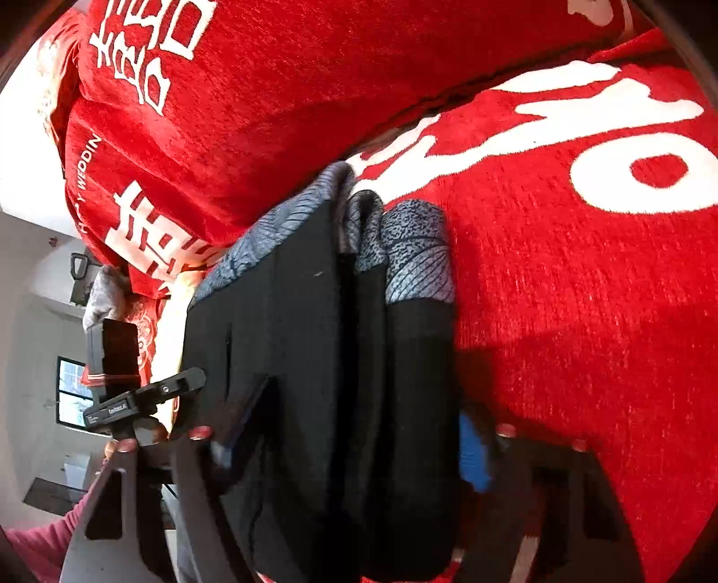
1. How distant is point x=505, y=341 from point x=507, y=233? I need it in centimetres.
5.4 cm
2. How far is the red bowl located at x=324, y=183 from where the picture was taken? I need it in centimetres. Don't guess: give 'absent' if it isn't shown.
absent
3. depth of the stacked layers located at x=314, y=359
I need it in centimetres. Don't guess: give 'absent' if it isn't shown.
10.5 cm
